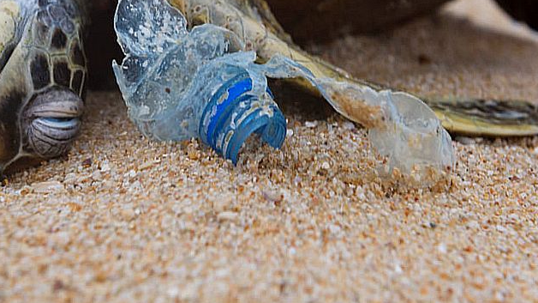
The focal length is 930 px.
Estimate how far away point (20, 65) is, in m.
0.352
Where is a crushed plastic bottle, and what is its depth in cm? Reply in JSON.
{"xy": [242, 93], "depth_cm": 31.9}
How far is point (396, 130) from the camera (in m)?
0.322
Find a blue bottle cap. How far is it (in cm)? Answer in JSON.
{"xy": [240, 118], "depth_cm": 31.8}
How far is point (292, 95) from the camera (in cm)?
36.3
